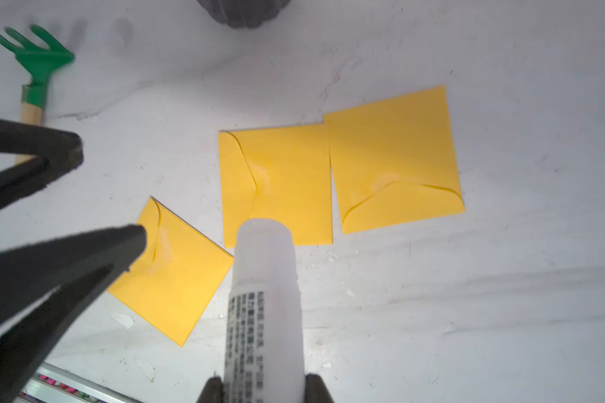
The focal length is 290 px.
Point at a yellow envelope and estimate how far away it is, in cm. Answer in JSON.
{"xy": [169, 285], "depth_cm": 31.3}
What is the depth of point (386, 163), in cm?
27.7
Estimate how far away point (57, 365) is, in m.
0.340
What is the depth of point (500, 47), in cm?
25.8
